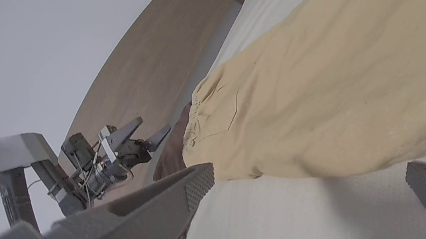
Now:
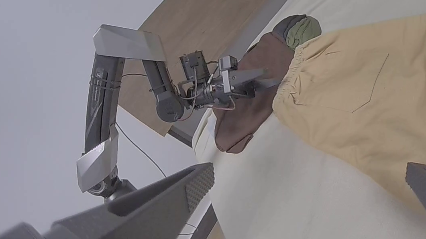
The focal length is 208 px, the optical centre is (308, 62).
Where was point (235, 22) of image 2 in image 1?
[168, 93]
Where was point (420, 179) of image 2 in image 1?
on the gripper
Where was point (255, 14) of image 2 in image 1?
[188, 79]
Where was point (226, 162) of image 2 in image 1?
out of view
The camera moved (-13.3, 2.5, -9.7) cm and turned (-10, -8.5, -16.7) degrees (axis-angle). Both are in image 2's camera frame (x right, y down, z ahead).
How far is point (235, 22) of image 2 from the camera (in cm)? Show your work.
Same point in image 1: (168, 93)
Lens distortion: too large to triangulate
Estimated depth ~ 104.0 cm
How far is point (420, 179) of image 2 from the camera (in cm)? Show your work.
Same point in image 1: it moves with the camera, so can't triangulate
Estimated depth ~ 7.8 cm
